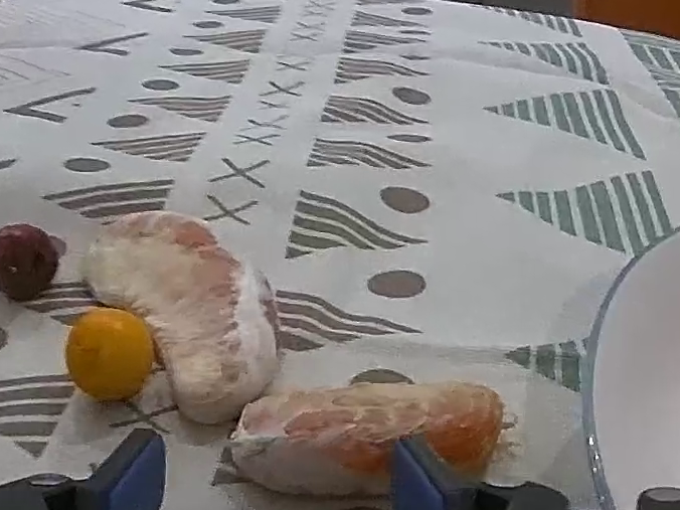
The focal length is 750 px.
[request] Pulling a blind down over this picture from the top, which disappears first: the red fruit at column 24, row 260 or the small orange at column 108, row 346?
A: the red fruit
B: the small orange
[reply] A
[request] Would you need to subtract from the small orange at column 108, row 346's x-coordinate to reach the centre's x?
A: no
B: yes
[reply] A
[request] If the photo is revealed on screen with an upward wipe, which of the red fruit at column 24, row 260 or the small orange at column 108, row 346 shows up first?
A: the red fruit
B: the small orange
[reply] B
